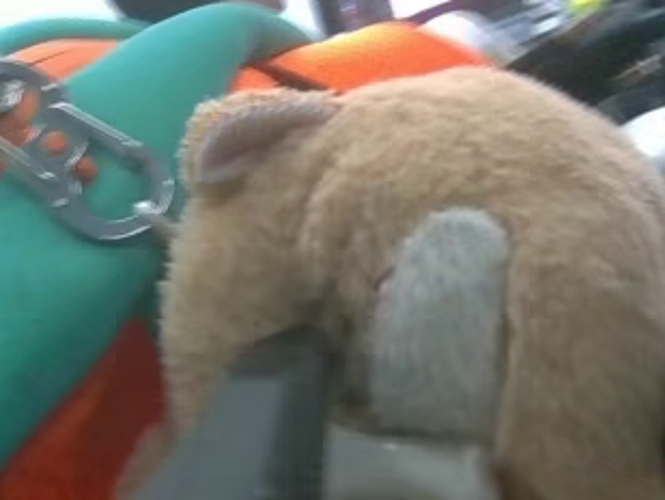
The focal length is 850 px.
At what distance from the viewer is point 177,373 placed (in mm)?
103

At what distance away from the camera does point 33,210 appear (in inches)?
4.48

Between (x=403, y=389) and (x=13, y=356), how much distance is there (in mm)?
47

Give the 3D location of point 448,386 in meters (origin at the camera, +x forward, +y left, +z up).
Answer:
(0.089, -0.012, -0.015)

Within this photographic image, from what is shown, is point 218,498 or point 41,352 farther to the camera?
point 41,352

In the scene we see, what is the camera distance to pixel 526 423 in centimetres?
8.8

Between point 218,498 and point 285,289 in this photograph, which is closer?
point 218,498

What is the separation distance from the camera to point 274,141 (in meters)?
0.101

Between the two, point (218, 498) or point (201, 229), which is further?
point (201, 229)

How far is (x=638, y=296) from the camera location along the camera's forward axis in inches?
3.47

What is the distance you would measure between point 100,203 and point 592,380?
67 mm

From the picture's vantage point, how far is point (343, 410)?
9.5 centimetres

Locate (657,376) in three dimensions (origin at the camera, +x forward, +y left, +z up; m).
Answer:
(0.089, -0.035, -0.014)

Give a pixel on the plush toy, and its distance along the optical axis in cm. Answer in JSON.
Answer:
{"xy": [435, 307], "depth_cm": 8.9}

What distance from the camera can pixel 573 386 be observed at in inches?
3.42

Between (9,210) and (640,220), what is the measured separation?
0.079 metres

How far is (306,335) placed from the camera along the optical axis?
3.70 inches
